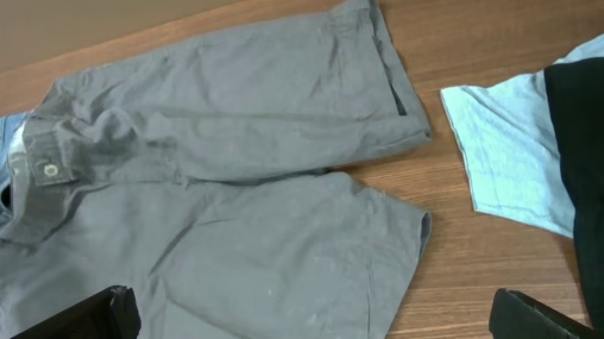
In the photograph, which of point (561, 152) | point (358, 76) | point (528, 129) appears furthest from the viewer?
point (358, 76)

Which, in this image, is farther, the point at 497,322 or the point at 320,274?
the point at 320,274

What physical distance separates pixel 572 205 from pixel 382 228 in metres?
0.177

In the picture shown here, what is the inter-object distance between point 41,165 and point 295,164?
329 millimetres

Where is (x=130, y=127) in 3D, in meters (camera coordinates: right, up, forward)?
(-0.242, 0.059, 0.549)

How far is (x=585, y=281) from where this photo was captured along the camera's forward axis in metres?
0.317

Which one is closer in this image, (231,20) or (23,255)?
(23,255)

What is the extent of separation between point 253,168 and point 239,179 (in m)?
0.021

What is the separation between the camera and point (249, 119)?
0.500m

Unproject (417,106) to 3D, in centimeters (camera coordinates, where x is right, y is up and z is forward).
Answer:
(13.3, 7.2, 43.8)

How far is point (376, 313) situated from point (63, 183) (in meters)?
0.433

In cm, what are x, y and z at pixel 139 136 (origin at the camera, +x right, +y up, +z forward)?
(-22.5, 4.6, 54.0)

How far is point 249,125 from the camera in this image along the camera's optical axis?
1.623 ft

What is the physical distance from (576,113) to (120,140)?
549 mm

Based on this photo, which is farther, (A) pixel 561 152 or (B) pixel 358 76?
(B) pixel 358 76

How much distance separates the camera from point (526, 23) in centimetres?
44.8

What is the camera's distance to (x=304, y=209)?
16.68 inches

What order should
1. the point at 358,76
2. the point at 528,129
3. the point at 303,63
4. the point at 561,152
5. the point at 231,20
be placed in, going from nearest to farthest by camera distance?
the point at 561,152
the point at 528,129
the point at 358,76
the point at 303,63
the point at 231,20

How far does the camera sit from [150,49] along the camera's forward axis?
62.2 cm

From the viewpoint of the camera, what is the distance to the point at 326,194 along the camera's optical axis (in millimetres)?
423

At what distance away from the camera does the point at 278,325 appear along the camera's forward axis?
1.245 feet

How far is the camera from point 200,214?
46.1cm

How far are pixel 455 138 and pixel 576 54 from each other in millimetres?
162
